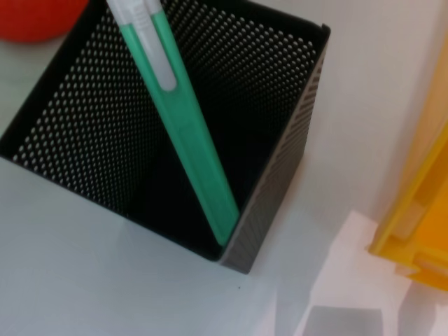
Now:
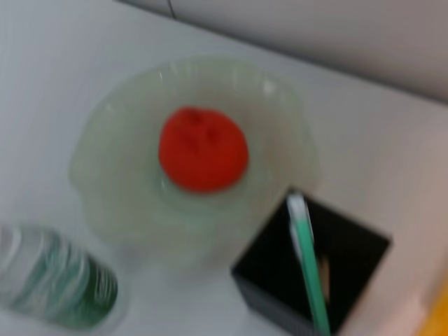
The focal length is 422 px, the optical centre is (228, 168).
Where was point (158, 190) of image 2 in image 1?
out of view
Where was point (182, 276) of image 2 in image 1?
[19, 178]
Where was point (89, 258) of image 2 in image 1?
out of view
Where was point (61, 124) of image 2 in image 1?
out of view
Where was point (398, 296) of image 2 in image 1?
[349, 156]
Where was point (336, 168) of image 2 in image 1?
out of view
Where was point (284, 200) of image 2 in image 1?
out of view
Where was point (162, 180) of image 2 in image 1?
out of view
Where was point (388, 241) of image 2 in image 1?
[322, 34]
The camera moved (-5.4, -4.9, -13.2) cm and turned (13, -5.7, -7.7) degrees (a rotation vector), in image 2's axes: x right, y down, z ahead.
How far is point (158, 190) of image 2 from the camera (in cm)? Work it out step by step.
In image 1: out of view, so can't triangulate
Depth by eye ≈ 41.2 cm
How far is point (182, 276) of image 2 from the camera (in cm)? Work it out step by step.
In image 1: (19, 178)
Lens distortion: small
With the camera's turn undone = (19, 178) rotated by (-13, 5.7, 7.7) degrees = (59, 248)
Parallax in x = 59 - 182 = -123 px
Pixels from centre = 59 - 228 = -169 px
Depth = (focal length · move right - pixels from centre · move ahead) / parallax = (422 · (-5.4) - (-169) · (-13.2)) / (-123) = (-2278.8 - 2230.8) / (-123) = -4509.6 / (-123) = 36.7 cm
